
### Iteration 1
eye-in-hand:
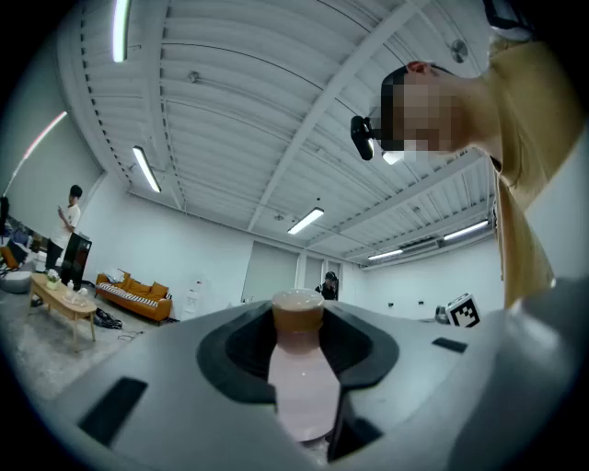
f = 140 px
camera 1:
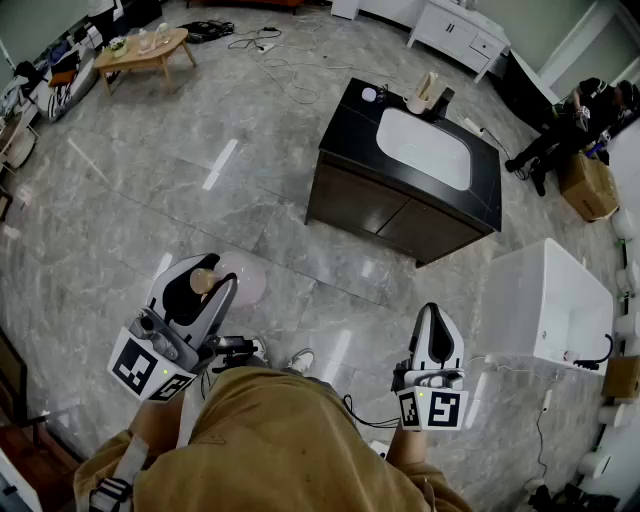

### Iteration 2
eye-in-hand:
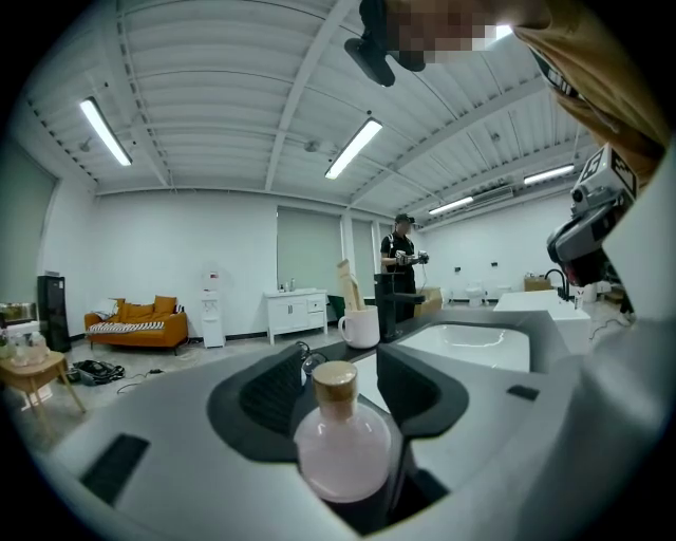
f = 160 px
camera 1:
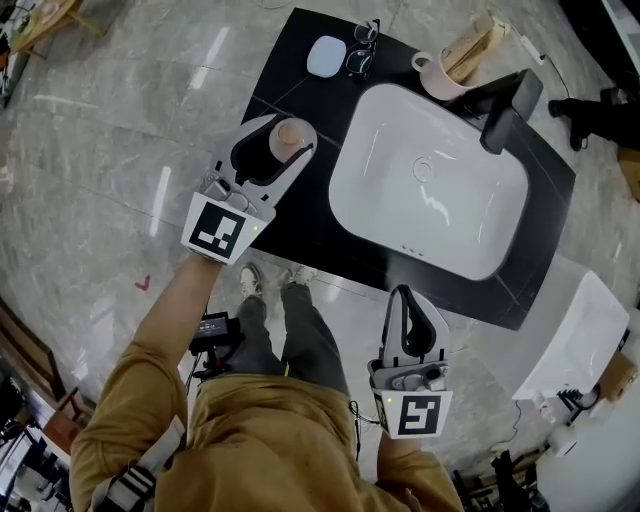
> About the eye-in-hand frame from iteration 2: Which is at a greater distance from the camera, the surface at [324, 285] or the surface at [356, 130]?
surface at [324, 285]
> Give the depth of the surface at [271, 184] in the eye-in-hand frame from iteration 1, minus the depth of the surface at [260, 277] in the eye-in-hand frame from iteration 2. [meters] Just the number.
-0.60
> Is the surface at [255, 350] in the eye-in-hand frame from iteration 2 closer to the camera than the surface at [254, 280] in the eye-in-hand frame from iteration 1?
yes
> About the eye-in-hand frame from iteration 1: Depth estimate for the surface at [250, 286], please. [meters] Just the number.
3.35
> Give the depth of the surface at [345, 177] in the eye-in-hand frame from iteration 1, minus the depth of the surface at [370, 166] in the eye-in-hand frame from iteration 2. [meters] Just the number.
-0.54
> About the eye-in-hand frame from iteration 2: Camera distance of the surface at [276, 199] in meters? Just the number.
2.84
